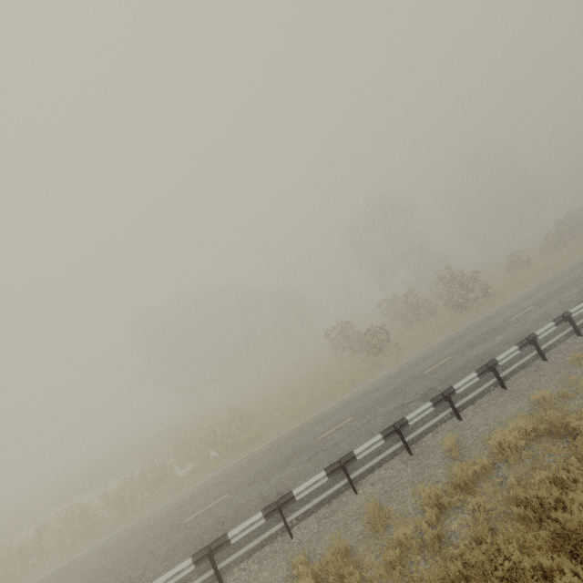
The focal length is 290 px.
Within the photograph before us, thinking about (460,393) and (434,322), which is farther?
(434,322)

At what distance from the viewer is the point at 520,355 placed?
11148 mm

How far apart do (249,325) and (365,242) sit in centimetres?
2271

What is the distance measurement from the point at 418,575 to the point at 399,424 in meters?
4.19

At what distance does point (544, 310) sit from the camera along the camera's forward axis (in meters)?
14.4

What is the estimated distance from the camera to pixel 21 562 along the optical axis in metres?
14.9

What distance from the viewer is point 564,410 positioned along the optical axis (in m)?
6.89

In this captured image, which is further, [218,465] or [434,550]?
[218,465]

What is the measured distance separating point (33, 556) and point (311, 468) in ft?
61.3

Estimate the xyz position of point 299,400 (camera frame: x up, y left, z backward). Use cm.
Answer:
(-787, -56, -2106)

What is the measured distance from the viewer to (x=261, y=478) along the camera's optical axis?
11.3m

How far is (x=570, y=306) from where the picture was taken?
43.7 ft

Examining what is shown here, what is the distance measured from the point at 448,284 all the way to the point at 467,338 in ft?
30.0

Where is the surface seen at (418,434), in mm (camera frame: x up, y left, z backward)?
(-4600, -4101, -9406)

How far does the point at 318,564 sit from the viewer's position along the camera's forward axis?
247 inches

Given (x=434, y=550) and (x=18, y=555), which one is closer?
(x=434, y=550)

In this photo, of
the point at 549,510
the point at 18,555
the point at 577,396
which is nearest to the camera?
the point at 549,510

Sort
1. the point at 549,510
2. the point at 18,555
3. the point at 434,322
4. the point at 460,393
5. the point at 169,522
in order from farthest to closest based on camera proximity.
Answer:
the point at 434,322, the point at 18,555, the point at 169,522, the point at 460,393, the point at 549,510

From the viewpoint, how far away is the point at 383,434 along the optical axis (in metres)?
8.95

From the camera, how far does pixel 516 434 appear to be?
6629mm
